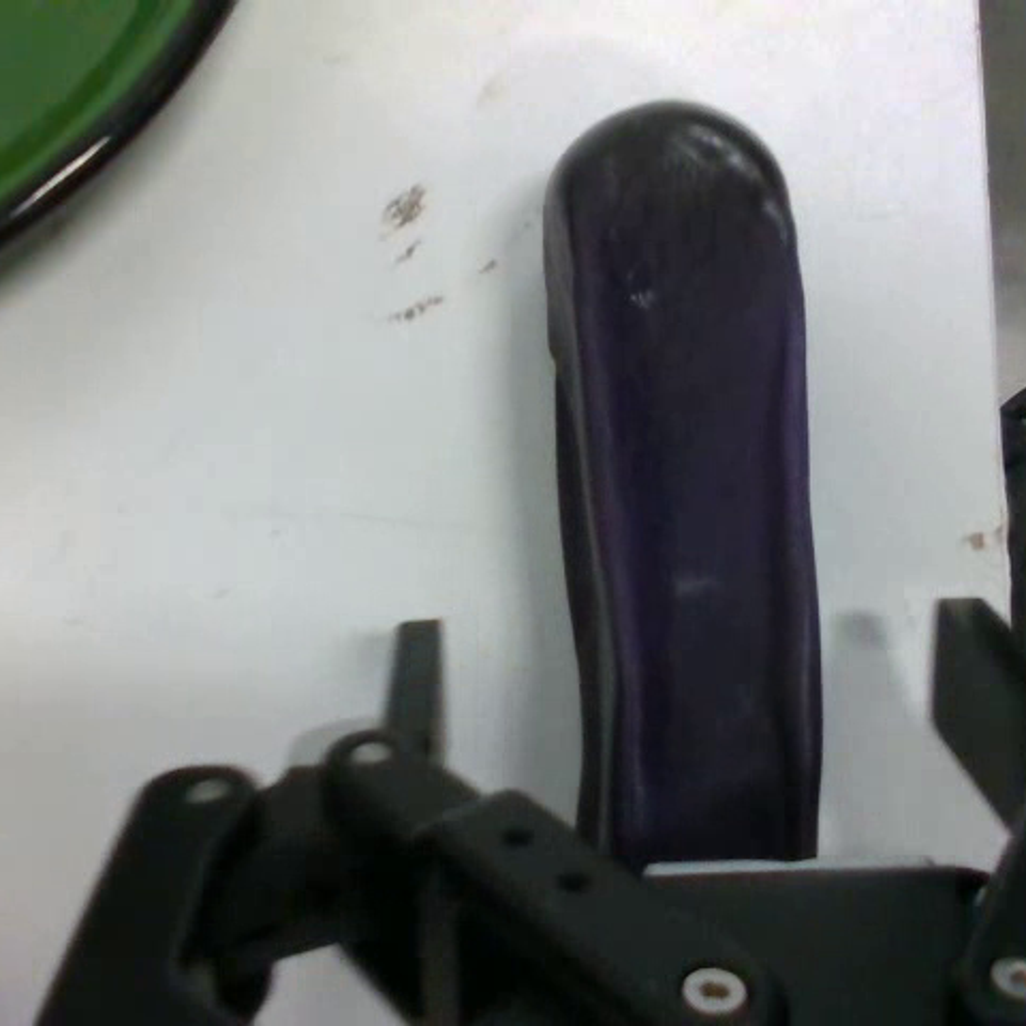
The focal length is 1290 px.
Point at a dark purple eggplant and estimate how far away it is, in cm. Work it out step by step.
Location: (691, 469)
Endpoints: (559, 491), (809, 475)
Apparent span = sqrt((809 - 559)^2 + (491 - 475)^2) = 251 px
Physical span ≈ 3.9 cm
Distance = focal length * physical span / apparent span = 1290 * 3.9 / 251 = 20.0 cm
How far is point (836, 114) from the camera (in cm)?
24.0
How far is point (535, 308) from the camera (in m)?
0.227
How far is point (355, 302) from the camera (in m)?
0.226
